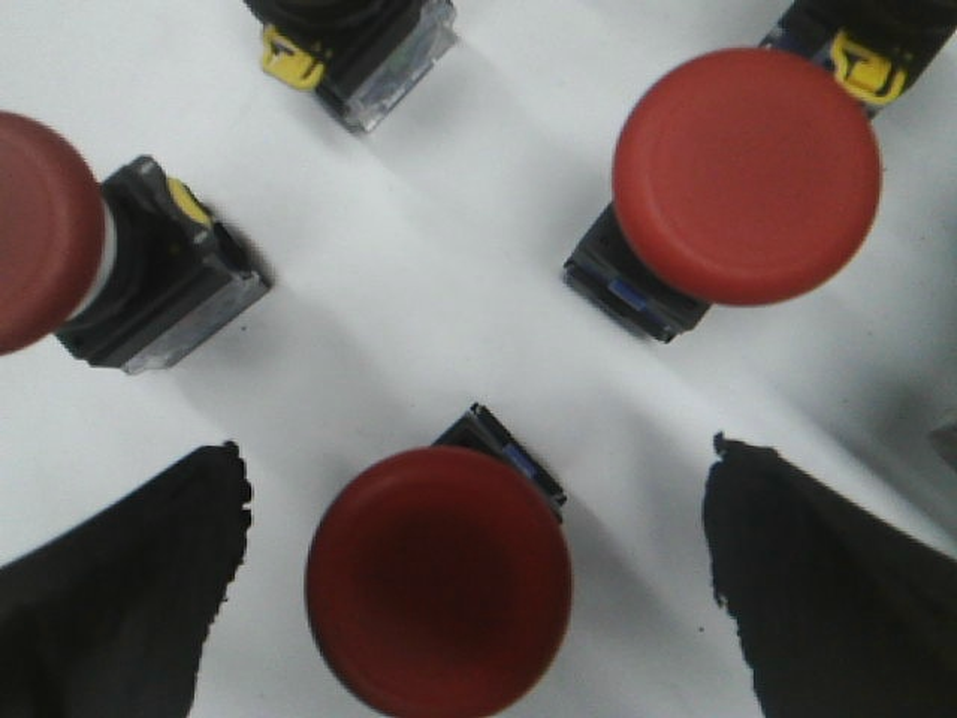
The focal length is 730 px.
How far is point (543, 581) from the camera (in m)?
0.104
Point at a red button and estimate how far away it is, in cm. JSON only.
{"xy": [745, 180], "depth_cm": 10.5}
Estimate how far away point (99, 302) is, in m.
0.126
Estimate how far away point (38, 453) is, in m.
0.182
